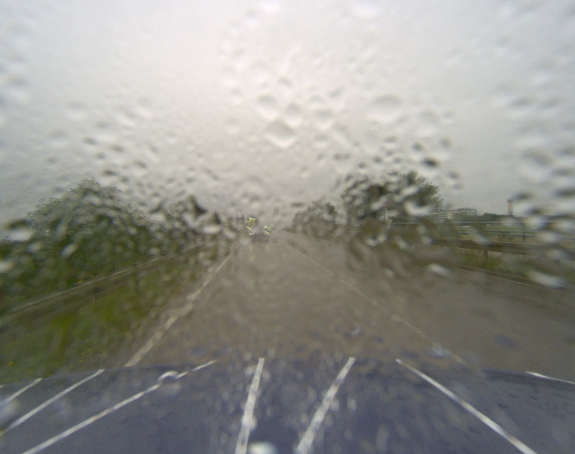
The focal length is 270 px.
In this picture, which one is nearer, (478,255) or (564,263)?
(564,263)

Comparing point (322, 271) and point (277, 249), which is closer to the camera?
point (322, 271)

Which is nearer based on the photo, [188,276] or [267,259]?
[188,276]

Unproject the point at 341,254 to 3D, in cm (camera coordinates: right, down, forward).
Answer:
(260, 139, 1369)

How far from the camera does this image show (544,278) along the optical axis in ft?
22.6

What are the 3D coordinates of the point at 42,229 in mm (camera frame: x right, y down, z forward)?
(-10110, 95, 10087)

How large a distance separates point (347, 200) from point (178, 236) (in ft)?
67.3

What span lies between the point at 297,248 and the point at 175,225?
1352 cm

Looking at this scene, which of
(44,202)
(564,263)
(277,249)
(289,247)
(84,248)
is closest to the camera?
(564,263)

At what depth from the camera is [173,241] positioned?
2720cm

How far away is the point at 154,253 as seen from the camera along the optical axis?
10906 millimetres

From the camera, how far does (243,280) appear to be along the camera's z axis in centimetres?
777

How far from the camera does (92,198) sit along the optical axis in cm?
1105

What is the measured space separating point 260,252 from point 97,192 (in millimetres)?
8418

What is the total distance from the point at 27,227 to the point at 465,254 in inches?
648

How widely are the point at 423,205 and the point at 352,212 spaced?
40.4 ft

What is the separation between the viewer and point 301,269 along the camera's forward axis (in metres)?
9.66

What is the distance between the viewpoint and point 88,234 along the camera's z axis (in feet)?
31.2

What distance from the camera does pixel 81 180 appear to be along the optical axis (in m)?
10.6

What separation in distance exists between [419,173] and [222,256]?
19.8 meters

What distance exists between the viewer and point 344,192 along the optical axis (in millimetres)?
34891

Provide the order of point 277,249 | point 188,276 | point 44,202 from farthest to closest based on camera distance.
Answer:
point 277,249, point 44,202, point 188,276

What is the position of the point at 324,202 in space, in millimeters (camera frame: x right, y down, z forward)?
(6881, -4767, 52431)
